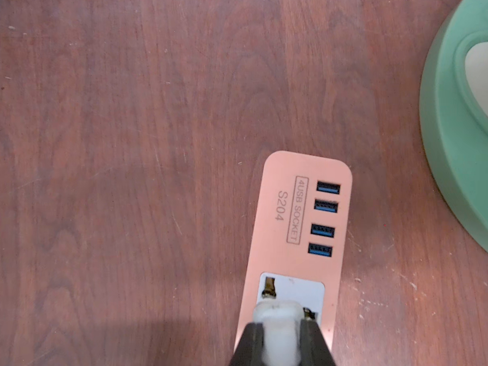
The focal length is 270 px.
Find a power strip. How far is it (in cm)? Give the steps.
Pixel: (302, 211)
Edges: (250, 247), (342, 261)
Size in the image = √((342 - 250)² + (261 - 247)²) = 93 px
Physical size ≈ 6.0 cm
Distance from the camera = focal length · physical size / size in the image = 270 · 6.0 / 93 = 17.4 cm
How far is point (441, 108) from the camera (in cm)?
16.6
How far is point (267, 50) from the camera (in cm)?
19.9
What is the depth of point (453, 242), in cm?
17.6
